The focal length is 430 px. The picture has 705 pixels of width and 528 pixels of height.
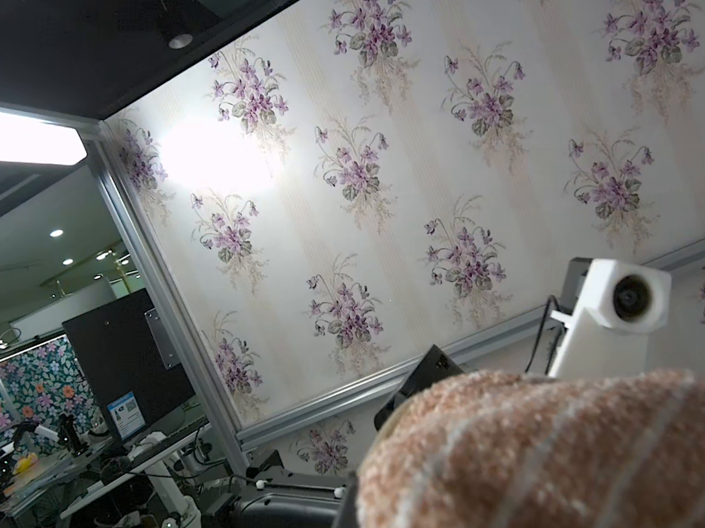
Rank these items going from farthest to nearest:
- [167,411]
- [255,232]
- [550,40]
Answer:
[167,411] → [255,232] → [550,40]

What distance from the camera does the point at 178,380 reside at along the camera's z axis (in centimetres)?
84.9

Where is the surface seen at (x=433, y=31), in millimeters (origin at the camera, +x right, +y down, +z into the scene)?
(117, -310, 616)

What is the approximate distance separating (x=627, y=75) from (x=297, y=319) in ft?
1.93

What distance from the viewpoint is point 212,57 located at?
2.217 ft

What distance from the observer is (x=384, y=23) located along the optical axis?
0.63m

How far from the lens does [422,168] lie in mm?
649

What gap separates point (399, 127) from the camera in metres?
0.65

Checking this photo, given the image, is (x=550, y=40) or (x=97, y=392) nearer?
(x=550, y=40)

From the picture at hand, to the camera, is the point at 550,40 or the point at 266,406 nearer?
the point at 550,40

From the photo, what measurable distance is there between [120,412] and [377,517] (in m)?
0.84

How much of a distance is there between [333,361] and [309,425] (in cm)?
11.2

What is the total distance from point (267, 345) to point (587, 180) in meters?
0.55

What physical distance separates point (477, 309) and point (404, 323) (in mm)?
115

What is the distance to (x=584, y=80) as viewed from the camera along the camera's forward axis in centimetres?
59.3

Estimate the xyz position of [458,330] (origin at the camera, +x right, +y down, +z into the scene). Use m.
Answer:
(0.167, 0.097, 0.676)

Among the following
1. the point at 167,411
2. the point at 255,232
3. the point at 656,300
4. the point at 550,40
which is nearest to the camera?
the point at 656,300

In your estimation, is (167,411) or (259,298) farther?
(167,411)

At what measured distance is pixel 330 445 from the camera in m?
0.73

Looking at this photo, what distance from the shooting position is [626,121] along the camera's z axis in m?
0.59

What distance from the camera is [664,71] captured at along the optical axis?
1.884 feet

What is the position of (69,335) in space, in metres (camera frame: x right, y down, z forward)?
(-0.473, 0.112, 0.747)

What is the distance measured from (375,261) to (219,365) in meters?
0.32
